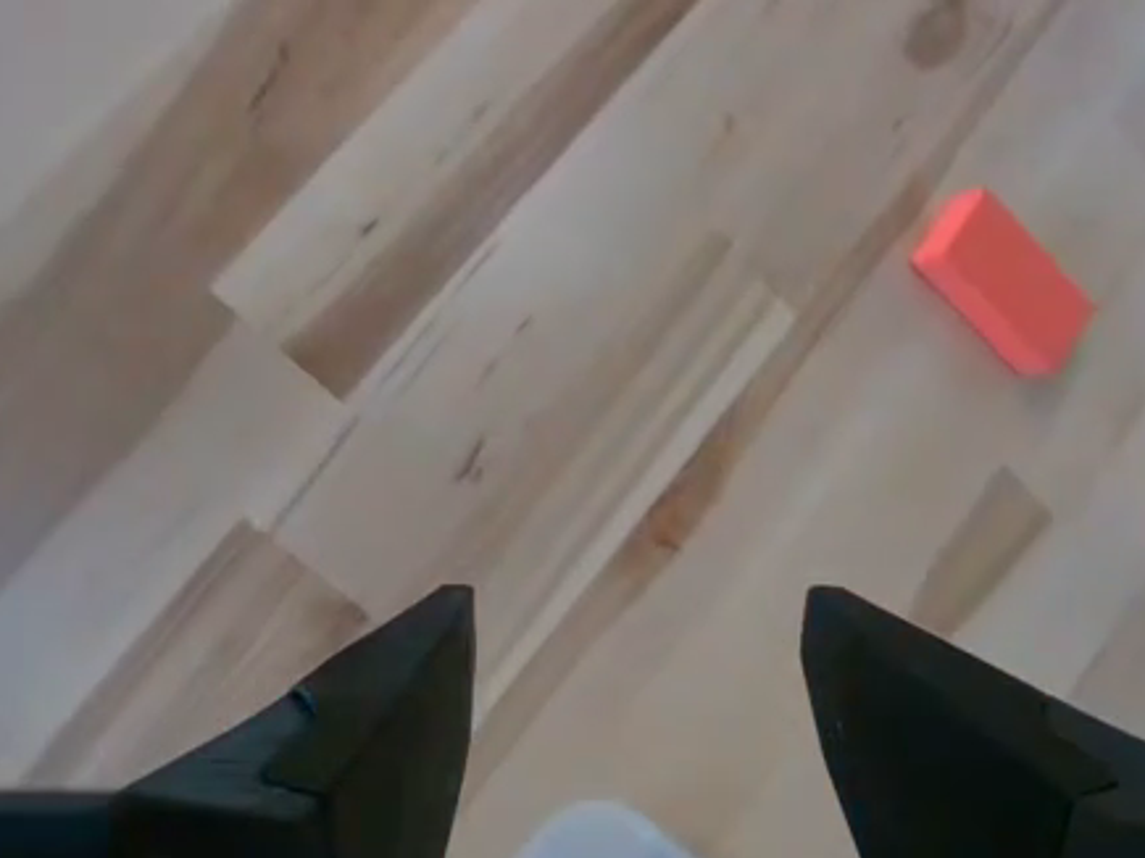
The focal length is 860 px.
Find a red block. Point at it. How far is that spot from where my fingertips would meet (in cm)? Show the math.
Where the fingertips would meet: at (655, 630), depth ~ 11.0 cm
Red block: at (983, 261), depth ~ 27.6 cm
Ahead = object depth - fingertip depth = 27.6 - 11.0 = 16.6 cm
Right of the fingertips ~ 12.2 cm
Down from the fingertips ~ -9.0 cm
Distance = sqrt(ahead**2 + right**2 + down**2) = sqrt(16.6**2 + 12.2**2 + (-9.0)**2) = 22.5 cm
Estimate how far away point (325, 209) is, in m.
0.227
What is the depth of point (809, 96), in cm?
27.0
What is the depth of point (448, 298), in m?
0.238
